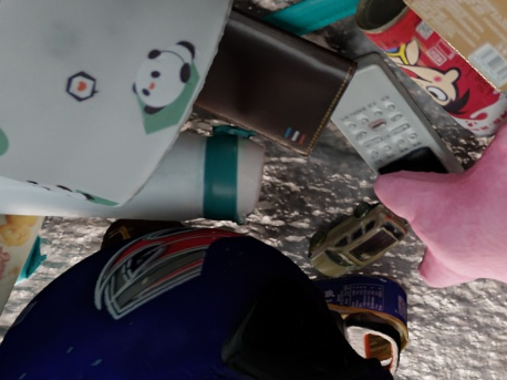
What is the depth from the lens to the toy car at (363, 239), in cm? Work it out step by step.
Opposite edges: (312, 268), (398, 216)
Actual span parallel to the image plane ≈ 8.2 cm
Span in the image = √((398 − 312)² + (268 − 216)²) = 100 px
Focal length ≈ 1020 px
Distance from the camera = focal length × actual span ÷ span in the image = 1020 × 8.2 ÷ 100 = 83.6 cm
